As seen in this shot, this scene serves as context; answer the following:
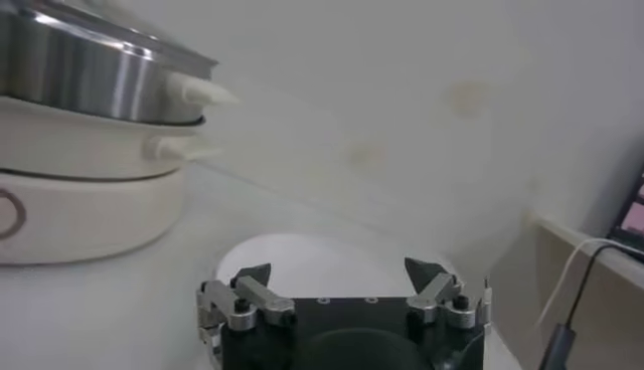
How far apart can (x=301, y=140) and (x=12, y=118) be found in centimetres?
49.0

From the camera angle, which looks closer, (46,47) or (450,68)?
(46,47)

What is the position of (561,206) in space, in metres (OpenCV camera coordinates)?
(0.492, 0.037, 0.689)

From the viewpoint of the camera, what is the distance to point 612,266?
0.490 m

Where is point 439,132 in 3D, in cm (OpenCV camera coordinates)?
(22.8, -11.4, 67.0)

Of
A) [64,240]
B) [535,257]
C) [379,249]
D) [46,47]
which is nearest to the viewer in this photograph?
[46,47]

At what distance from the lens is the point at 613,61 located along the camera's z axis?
2.022 ft

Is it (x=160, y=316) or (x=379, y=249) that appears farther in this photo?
(x=379, y=249)

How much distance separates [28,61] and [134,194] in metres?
0.131

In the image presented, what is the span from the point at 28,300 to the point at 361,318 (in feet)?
0.915

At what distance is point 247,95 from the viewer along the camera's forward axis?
681mm

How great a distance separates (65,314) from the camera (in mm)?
262

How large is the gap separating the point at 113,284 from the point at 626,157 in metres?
0.880

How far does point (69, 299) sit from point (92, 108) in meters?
0.160

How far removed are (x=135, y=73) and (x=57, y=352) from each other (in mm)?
215

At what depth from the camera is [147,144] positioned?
0.300 meters

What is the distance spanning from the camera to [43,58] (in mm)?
231

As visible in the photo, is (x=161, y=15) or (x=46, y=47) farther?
(x=161, y=15)

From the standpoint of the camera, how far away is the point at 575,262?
1.798 feet

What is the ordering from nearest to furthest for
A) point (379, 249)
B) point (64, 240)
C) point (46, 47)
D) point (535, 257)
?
point (46, 47) → point (64, 240) → point (379, 249) → point (535, 257)

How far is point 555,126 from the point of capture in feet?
2.134

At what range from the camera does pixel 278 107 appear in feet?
2.237

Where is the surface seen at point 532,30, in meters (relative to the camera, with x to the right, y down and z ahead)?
(0.384, -0.293, 0.613)
